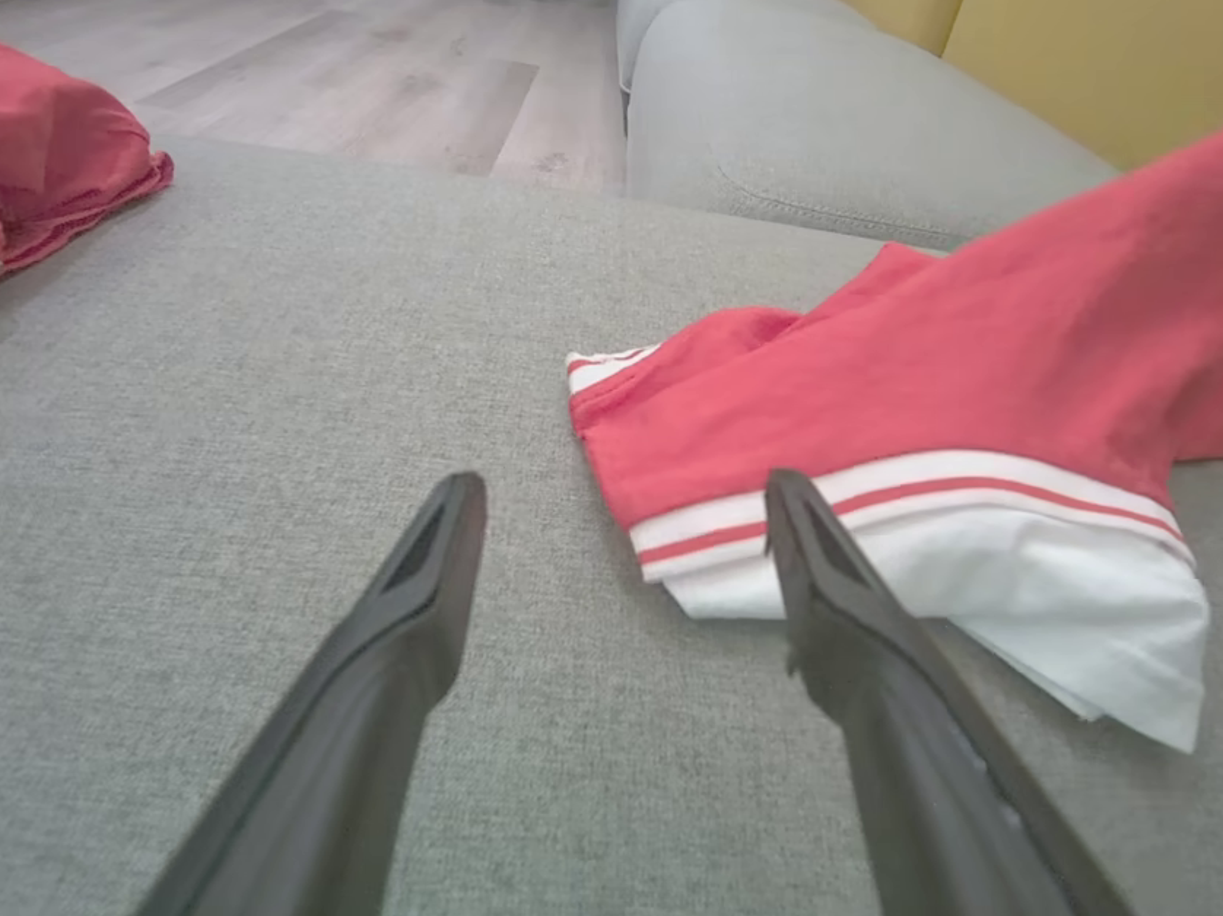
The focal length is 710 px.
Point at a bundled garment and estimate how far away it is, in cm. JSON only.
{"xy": [987, 394], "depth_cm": 19.7}
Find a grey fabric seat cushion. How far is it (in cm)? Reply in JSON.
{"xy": [804, 124], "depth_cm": 67.5}
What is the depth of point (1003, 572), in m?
0.171
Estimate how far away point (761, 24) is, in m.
1.110
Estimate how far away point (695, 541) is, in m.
0.175
